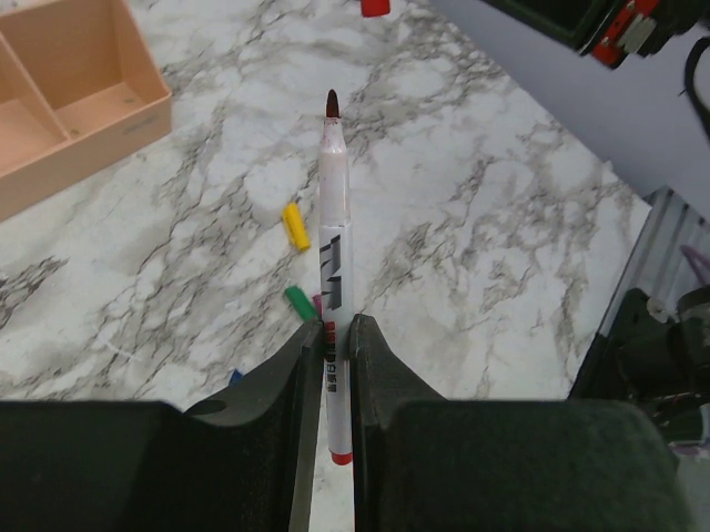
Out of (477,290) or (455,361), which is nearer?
(455,361)

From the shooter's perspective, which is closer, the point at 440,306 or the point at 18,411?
the point at 18,411

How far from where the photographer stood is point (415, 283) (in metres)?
0.397

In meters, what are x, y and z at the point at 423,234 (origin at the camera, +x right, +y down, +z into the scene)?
(0.062, -0.036, 0.422)

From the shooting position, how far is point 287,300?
34.6 centimetres

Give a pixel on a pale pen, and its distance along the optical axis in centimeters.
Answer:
[333, 222], 12.5 centimeters

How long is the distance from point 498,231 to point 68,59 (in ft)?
1.329

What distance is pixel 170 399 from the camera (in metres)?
0.289

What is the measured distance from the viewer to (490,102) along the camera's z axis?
21.58 inches

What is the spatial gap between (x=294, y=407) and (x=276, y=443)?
0.018 m

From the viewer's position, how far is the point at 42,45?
291 millimetres

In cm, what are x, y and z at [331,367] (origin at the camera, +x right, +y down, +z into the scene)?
(-0.9, 3.1, 14.3)

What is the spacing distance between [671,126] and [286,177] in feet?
1.639

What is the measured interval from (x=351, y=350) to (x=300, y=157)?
12.13 inches

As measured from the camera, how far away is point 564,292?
18.12 inches

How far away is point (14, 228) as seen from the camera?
0.970 ft

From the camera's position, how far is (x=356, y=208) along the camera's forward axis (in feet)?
1.333

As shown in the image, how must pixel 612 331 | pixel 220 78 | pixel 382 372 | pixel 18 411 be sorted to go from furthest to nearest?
pixel 612 331 → pixel 220 78 → pixel 382 372 → pixel 18 411
